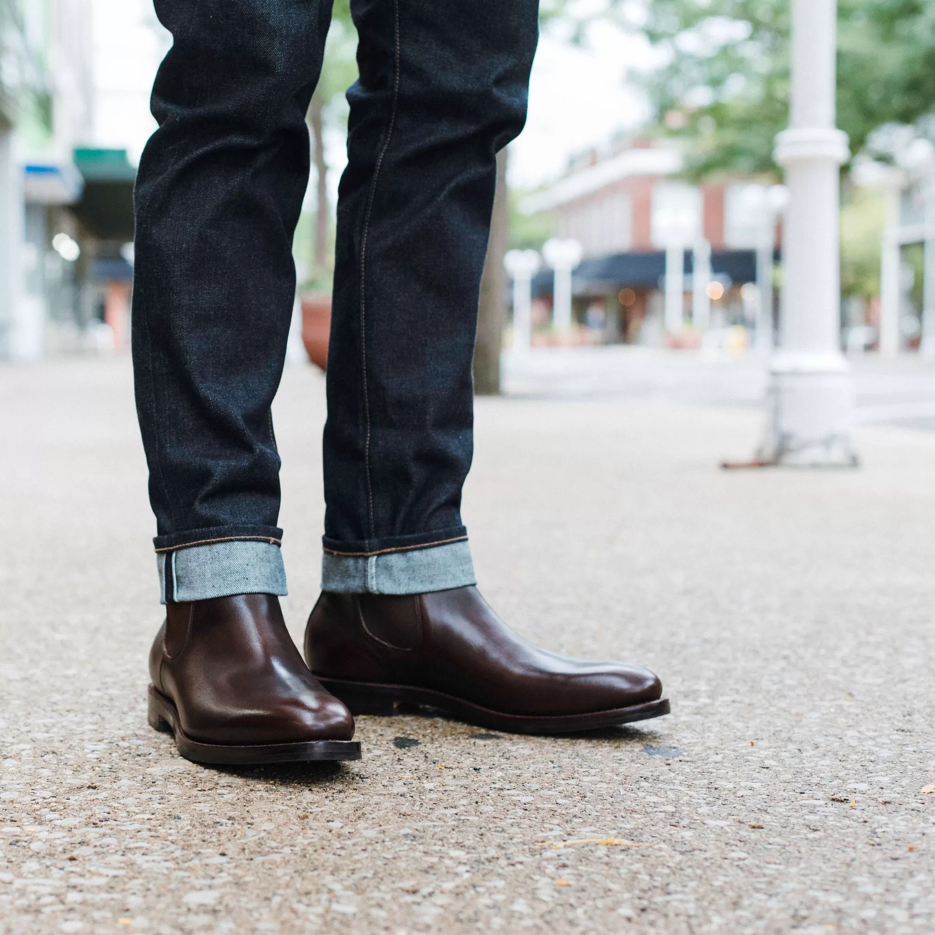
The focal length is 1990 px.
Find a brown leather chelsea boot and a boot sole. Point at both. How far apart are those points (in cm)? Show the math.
Brown leather chelsea boot: pixel (464, 665), depth ≈ 159.2 cm
Boot sole: pixel (478, 714), depth ≈ 159.7 cm
Offset across the image ≈ 4.2 cm
Depth offset = 159.7 - 159.2 = 0.5 cm
Total distance = √(offset across the image² + depth offset²) = √(4.2² + 0.5²) = 4.2 cm
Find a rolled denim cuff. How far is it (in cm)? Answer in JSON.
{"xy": [400, 570], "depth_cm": 159.5}
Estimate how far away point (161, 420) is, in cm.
155.6
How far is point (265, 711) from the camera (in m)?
1.52
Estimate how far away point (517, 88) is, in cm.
160.6
